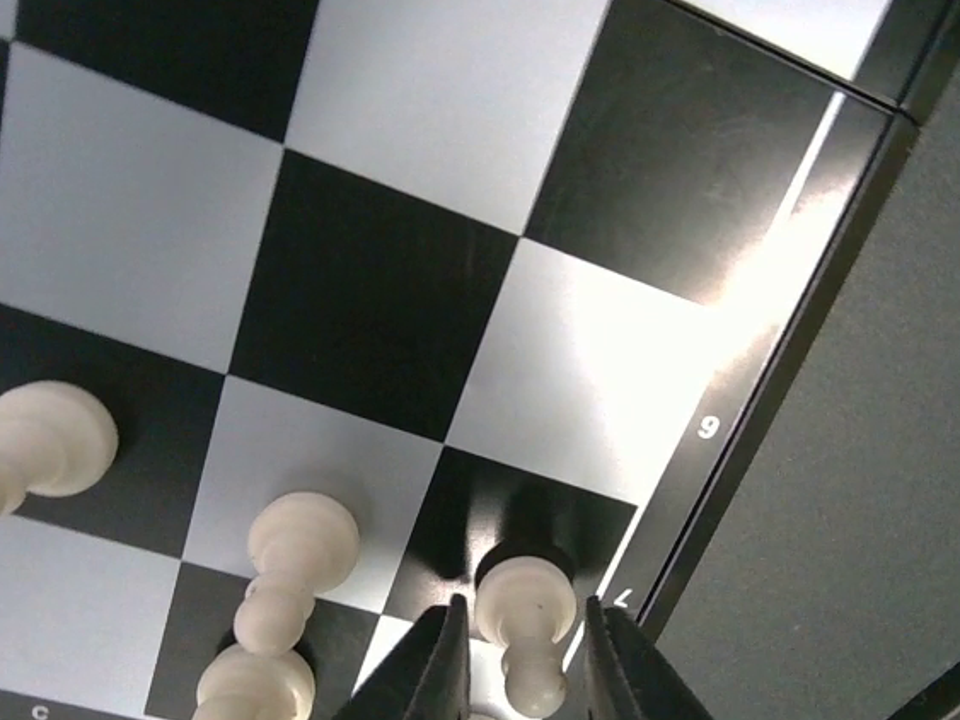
1. Hey, is the board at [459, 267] within 12 centimeters of your fingertips right now? True or false?
True.
2. The small cream pawn at [304, 540]: nearer than 5 centimeters to the end effector's fingertips? True or false?
True.
3. In camera terms, does the TCP go up or down to point at the white pawn at [50, 439]?
Up.
4. Left/right offset of the white pawn at [50, 439] with respect to the end effector in centimeters?
Left 6.2 centimeters.
